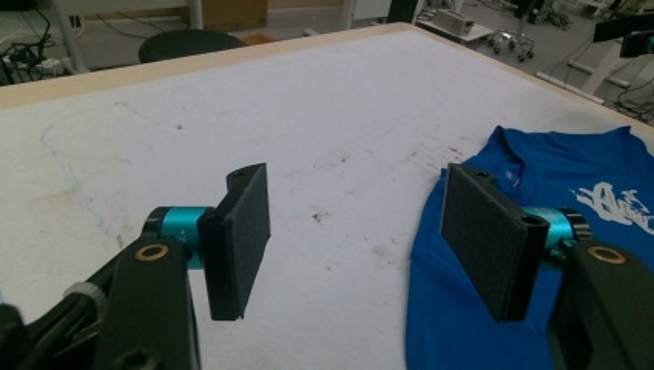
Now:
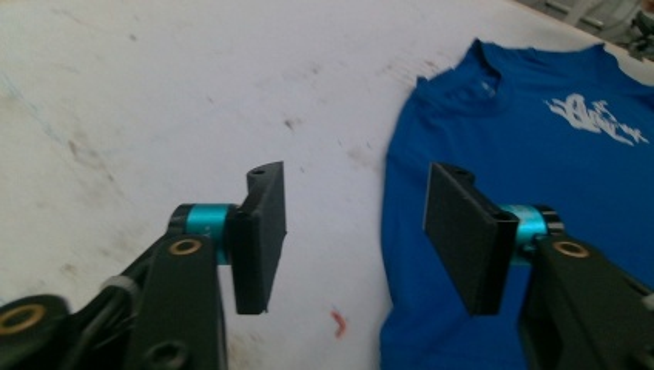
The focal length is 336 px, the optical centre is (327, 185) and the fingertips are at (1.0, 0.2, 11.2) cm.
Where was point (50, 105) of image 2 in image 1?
[104, 198]
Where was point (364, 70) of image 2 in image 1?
[390, 157]
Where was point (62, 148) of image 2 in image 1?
[110, 242]
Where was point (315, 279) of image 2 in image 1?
out of view
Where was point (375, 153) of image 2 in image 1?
[400, 250]
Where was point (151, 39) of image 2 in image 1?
[195, 128]
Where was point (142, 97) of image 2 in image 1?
[184, 189]
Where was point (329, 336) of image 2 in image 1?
out of view
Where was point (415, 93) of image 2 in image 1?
[439, 183]
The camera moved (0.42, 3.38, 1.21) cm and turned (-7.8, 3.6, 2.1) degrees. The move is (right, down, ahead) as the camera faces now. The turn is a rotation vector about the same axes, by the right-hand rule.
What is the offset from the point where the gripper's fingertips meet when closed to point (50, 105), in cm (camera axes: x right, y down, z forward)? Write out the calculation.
In image 1: (104, 198)
Lens distortion: small
Corrected for the turn = (104, 198) rotated by (7.8, -3.6, -2.1) degrees = (71, 161)
Shift in y = 161 - 105 = 56 px
Pixels from centre = 161 - 185 = -24 px
Depth = (focal length * move down - pixels from centre * move ahead) / shift = (336 * 3.38 - (-24) * 1.21) / 56 = (1135.68 - (-29.04)) / 56 = 1164.72 / 56 = 20.8 cm
Right of the camera: about -17.3 cm
Down from the camera: about -5.0 cm
From the fingertips = (right, down, depth) - fingertips = (-17.3, -5.0, 20.8) - (1.0, 0.2, 11.2) = (-18.3, -5.2, 9.6) cm
Between the fingers? no
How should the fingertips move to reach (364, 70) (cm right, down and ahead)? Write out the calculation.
In image 1: (390, 157)
Lens distortion: small
Corrected for the turn = (390, 157) rotated by (7.8, -3.6, -2.1) degrees = (368, 109)
Shift in y = 109 - 70 = 39 px
Pixels from centre = 109 - 185 = -76 px
Depth = (focal length * move down - pixels from centre * move ahead) / shift = (336 * 3.38 - (-76) * 1.21) / 39 = (1135.68 - (-91.96)) / 39 = 1227.64 / 39 = 31.5 cm
Right of the camera = (x - centre x) * depth / focal length = (364 - 327) * 31.5 / 336 = 3.5 cm
Down from the camera = (y - centre y) * depth / focal length = (70 - 185) * 31.5 / 336 = -10.8 cm
From the fingertips = (right, down, depth) - fingertips = (3.5, -10.8, 31.5) - (1.0, 0.2, 11.2) = (2.5, -11.0, 20.3) cm
Between the fingers? no
